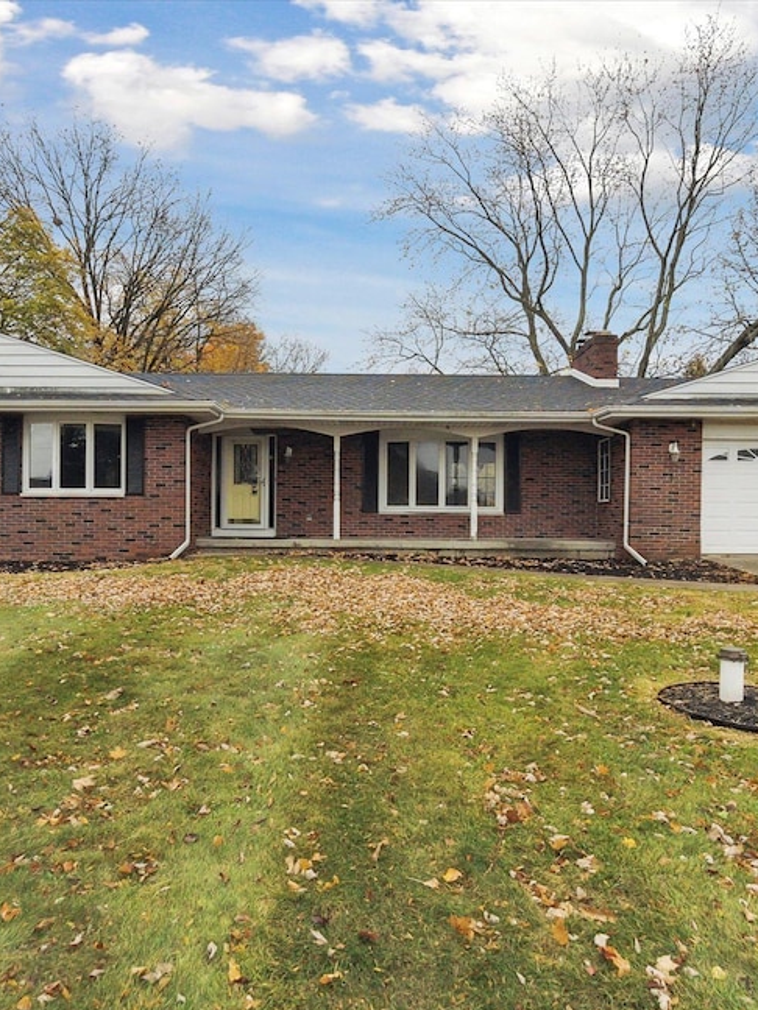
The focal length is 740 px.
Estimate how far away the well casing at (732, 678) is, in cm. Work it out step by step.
Endpoints: (733, 646), (732, 704)
Actual size ~ 38.2 cm
Size in the image = sqrt((733 - 732)**2 + (704 - 646)**2) = 58 px
Depth = focal length * actual size / size in the image = 740 * 38.2 / 58 = 487.4 cm
